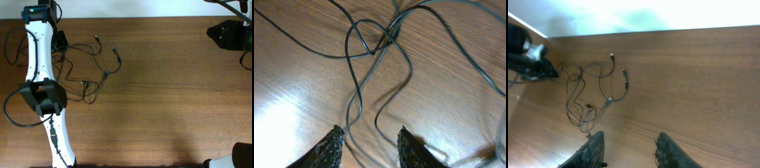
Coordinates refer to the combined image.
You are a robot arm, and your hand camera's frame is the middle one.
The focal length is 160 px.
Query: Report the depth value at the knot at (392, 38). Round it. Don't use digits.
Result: twenty-one centimetres
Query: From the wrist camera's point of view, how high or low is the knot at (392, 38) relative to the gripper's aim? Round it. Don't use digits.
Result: three centimetres up
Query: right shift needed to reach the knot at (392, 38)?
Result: yes
